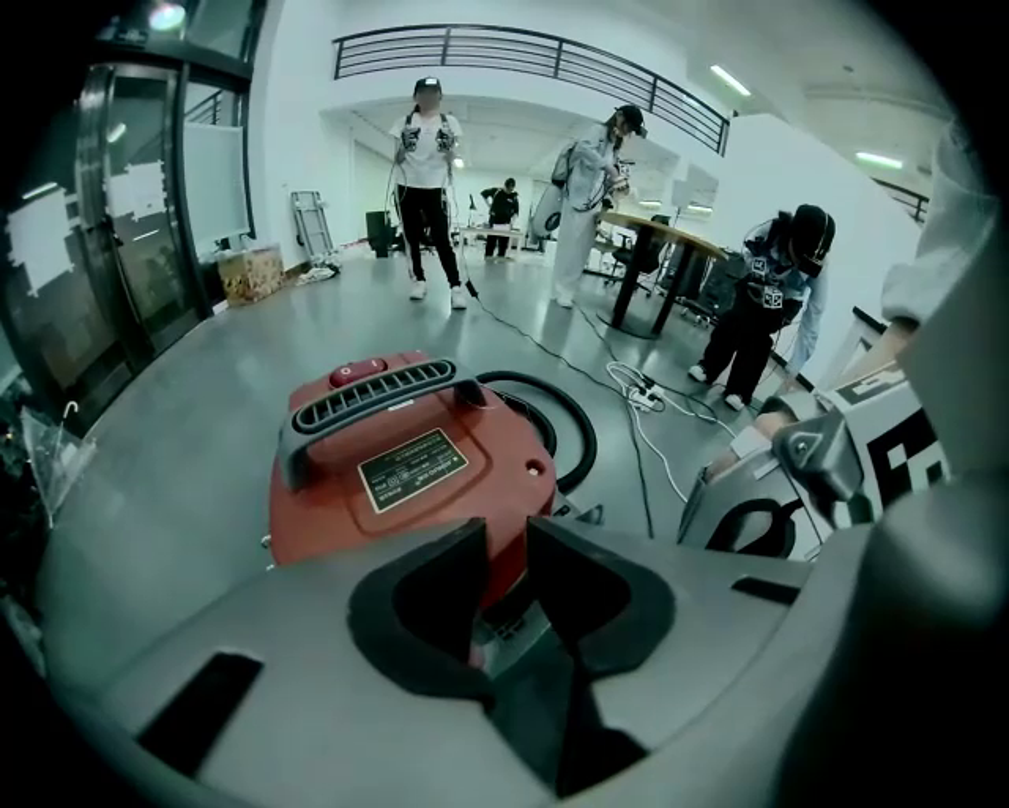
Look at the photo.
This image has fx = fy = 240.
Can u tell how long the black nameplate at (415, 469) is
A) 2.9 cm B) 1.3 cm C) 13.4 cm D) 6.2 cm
D
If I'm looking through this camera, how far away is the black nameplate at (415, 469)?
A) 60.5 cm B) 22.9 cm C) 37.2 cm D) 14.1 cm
D
